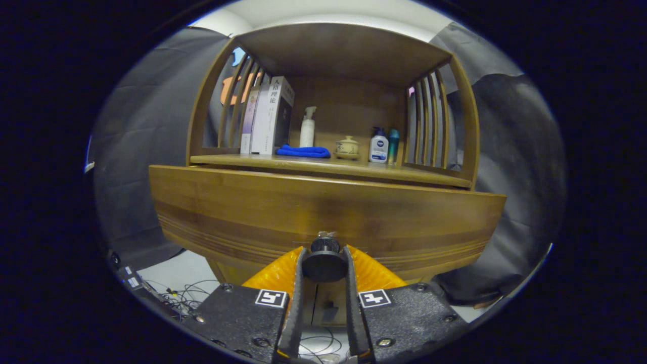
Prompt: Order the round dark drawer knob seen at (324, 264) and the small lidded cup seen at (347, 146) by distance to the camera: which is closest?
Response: the round dark drawer knob

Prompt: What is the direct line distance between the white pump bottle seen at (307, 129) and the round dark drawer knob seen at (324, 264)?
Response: 49.0 cm

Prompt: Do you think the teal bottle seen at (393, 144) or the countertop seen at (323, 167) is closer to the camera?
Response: the countertop

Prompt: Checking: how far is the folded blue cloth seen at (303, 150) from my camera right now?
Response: 42.7 cm

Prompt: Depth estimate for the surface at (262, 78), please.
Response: 41.0 cm

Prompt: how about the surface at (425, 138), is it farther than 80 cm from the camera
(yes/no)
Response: no

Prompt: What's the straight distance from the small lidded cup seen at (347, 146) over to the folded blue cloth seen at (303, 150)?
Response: 14.5 cm

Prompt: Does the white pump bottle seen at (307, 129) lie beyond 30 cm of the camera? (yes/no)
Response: yes

